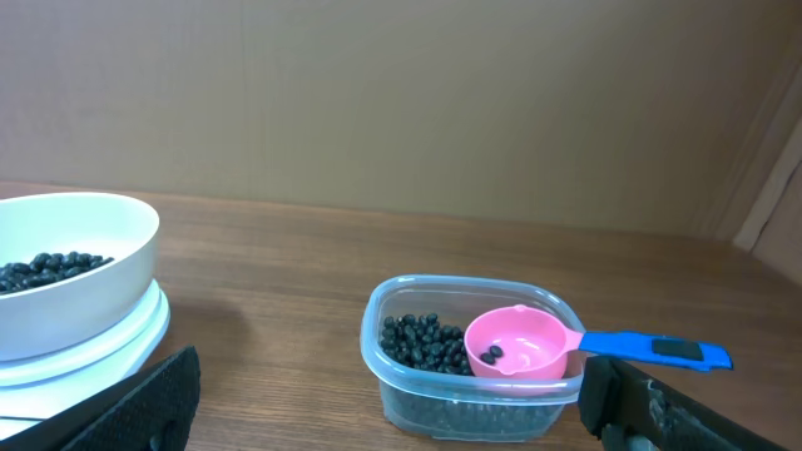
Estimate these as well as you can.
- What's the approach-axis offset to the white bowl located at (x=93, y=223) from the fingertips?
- 26.1 centimeters
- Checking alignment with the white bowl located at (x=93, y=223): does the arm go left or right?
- left
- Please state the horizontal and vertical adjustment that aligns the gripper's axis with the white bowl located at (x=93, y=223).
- left by 27.9 centimeters, down by 8.0 centimeters
